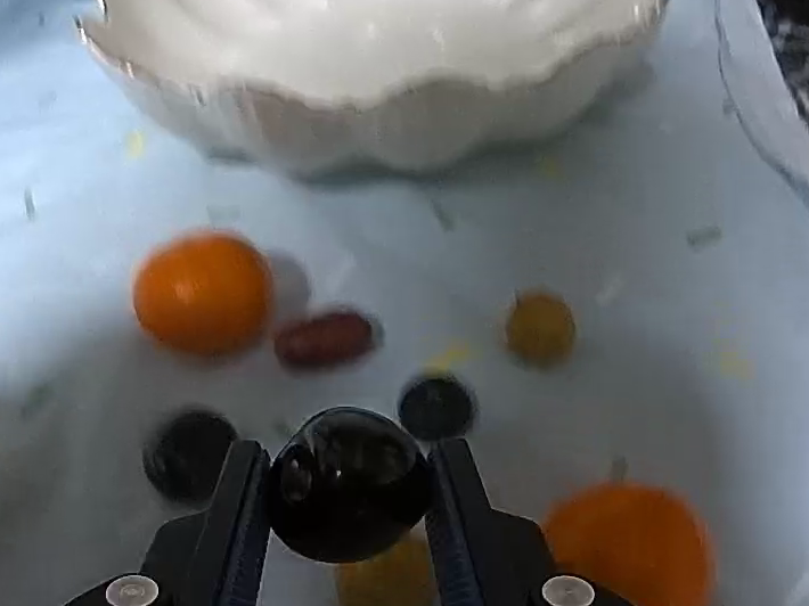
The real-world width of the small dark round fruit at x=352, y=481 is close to 2.8 cm.
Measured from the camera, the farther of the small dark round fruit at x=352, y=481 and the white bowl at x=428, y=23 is the white bowl.
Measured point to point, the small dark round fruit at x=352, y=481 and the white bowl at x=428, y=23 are 32.6 cm apart.
